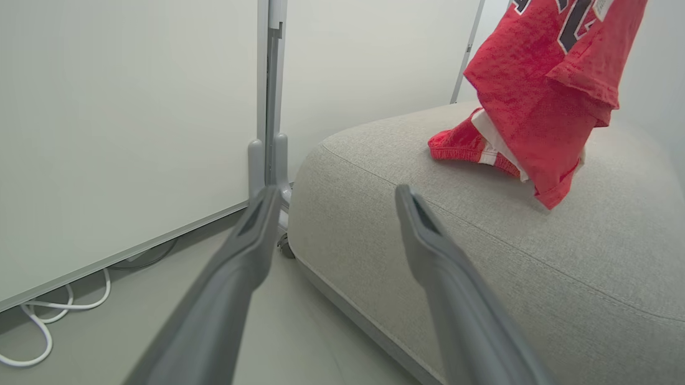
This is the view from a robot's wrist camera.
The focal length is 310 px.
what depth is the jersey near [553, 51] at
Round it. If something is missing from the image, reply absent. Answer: 11 in
